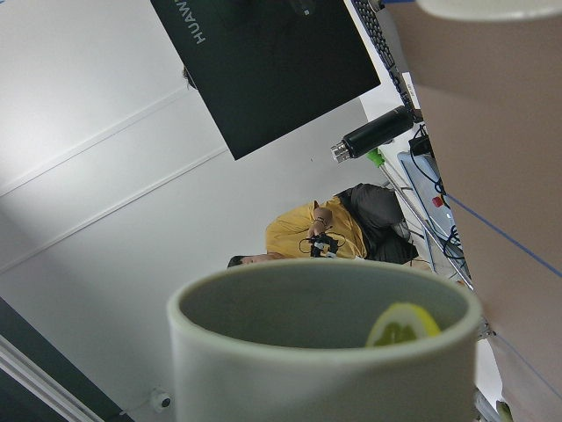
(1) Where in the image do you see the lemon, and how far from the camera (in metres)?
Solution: (402, 326), 0.16 meters
